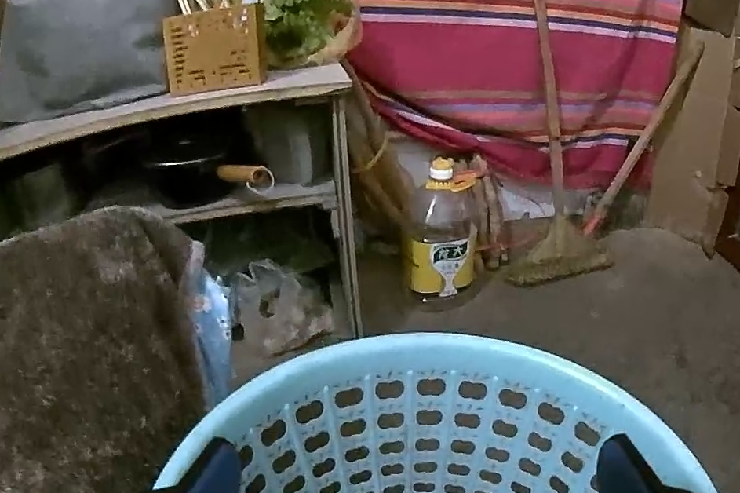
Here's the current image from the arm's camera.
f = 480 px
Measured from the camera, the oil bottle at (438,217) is one hundred two centimetres away.
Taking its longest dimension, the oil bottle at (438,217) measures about thirty-three centimetres.
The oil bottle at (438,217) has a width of fifteen centimetres.
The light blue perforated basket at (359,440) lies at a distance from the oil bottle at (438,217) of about seventy-nine centimetres.
